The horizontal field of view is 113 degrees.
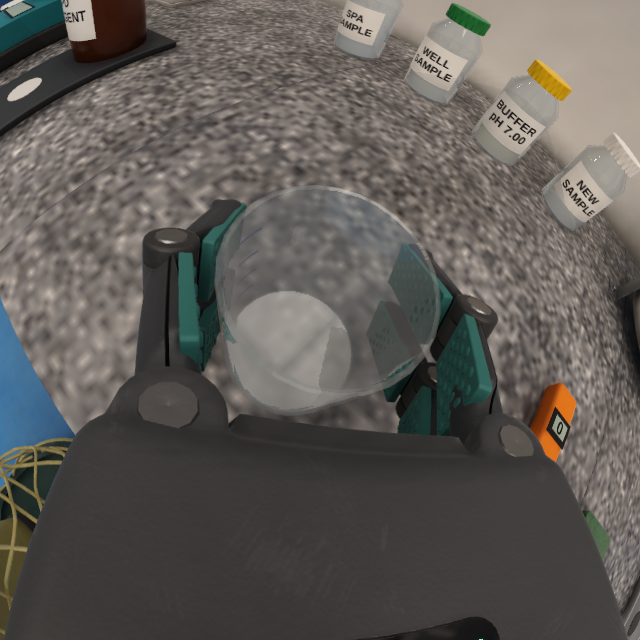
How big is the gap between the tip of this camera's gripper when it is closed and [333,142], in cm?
16.9

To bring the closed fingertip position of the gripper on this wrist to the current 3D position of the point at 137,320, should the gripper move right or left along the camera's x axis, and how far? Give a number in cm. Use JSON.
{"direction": "left", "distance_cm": 9.4}

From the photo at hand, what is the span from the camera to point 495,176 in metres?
0.284

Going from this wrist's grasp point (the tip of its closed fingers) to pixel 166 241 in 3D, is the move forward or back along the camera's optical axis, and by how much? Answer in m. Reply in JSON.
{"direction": "back", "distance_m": 0.055}

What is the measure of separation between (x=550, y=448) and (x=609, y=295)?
25.6 centimetres

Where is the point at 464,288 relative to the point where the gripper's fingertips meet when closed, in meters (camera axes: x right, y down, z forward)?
(0.105, -0.011, 0.086)

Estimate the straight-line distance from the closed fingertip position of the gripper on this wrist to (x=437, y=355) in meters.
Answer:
0.055

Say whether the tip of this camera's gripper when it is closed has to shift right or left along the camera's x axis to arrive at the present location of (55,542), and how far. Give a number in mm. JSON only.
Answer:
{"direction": "left", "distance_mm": 22}

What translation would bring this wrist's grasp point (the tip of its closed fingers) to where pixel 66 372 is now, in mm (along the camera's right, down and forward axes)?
(-131, 39, 4)

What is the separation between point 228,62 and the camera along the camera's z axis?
0.828ft

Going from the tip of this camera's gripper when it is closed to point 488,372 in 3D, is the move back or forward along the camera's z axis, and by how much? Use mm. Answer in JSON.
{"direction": "back", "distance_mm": 63}

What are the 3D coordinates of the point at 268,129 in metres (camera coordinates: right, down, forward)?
(-0.041, -0.150, 0.224)

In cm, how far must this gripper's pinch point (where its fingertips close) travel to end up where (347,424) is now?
7.6

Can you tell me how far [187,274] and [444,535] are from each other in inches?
2.62

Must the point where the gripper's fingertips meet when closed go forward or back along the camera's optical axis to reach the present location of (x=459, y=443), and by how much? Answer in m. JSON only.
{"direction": "back", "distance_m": 0.079}

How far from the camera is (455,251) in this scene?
22.5 cm

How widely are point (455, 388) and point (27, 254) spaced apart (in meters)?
0.238

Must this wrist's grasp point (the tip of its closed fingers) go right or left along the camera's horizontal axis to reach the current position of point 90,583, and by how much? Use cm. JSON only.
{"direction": "left", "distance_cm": 1.7}

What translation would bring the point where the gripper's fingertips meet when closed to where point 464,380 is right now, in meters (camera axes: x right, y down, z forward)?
(0.037, 0.026, -0.058)

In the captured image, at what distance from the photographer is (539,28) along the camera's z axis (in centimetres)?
24.4
